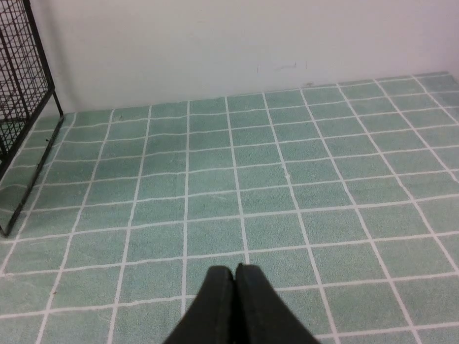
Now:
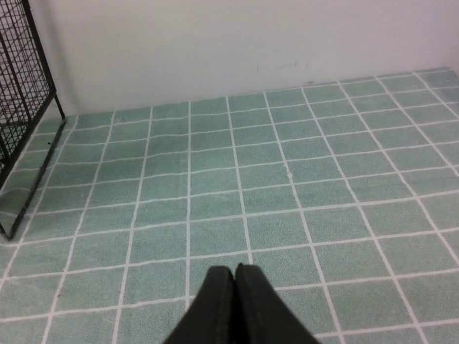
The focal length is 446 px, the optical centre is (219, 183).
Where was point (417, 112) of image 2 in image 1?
[415, 116]
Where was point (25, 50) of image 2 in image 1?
[24, 46]
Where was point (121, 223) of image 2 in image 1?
[118, 222]
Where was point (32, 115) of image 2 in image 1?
[30, 111]
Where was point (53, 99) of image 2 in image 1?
[51, 96]
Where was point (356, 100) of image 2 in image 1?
[354, 103]
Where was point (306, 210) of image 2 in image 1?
[303, 211]
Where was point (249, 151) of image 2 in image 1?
[248, 151]
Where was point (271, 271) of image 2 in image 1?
[268, 272]
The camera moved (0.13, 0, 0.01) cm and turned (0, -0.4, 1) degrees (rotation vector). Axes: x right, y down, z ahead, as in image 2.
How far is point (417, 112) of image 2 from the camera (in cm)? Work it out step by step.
Same point in image 1: (415, 116)
Lens distortion: small
Corrected for the turn = (415, 116) rotated by (0, 0.4, -1) degrees = (418, 112)
Shift in x = 418 - 417 = 1 px, too small to triangulate
Depth ~ 48.7 cm
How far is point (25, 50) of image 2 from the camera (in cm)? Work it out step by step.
Same point in image 1: (24, 46)
Lens distortion: small
Corrected for the turn = (24, 46) rotated by (0, 0.4, -1) degrees = (25, 50)
Shift in x = 25 - 25 = 0 px, too small to triangulate
Depth ~ 51.6 cm
